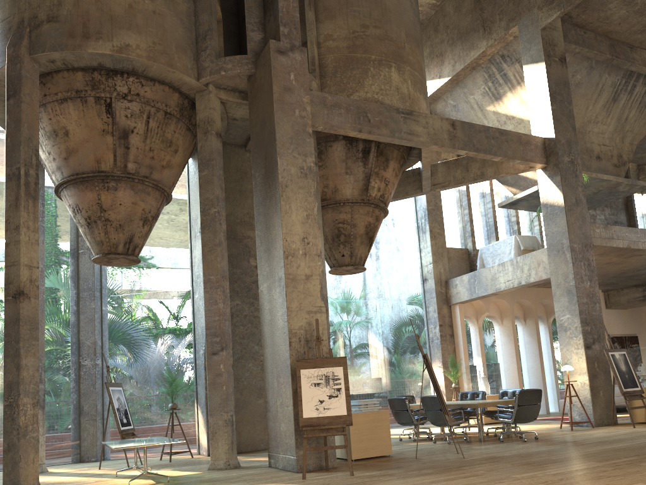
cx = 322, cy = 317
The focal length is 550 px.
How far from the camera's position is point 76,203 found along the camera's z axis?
30.8ft

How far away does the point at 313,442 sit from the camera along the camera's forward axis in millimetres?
7784

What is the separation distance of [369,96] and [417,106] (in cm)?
122

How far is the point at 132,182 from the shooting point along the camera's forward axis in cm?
937

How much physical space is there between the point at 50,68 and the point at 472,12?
424 inches

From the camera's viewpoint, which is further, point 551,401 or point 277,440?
point 551,401

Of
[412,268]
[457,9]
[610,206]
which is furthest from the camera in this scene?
[412,268]

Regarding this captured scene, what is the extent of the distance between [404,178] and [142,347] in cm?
3183

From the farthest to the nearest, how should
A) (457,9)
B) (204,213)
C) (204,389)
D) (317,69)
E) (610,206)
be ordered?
(610,206) → (457,9) → (204,389) → (317,69) → (204,213)

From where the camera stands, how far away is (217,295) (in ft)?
29.5

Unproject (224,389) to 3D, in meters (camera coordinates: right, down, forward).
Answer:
(-1.56, 1.14, 8.78)

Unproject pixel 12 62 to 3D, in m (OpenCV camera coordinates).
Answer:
(-4.60, -3.77, 8.21)

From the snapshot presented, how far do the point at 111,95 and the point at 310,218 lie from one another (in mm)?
3821

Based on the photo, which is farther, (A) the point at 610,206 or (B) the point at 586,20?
(A) the point at 610,206

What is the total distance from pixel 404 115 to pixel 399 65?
113 cm

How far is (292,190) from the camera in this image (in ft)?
27.1

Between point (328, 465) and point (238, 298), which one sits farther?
point (238, 298)

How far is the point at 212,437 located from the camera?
875 centimetres

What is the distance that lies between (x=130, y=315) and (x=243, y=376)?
132 feet

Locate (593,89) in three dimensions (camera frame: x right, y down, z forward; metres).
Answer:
(7.27, -6.13, 14.91)

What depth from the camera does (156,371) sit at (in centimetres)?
4210

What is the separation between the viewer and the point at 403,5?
37.1 feet

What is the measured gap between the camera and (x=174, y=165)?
998 centimetres
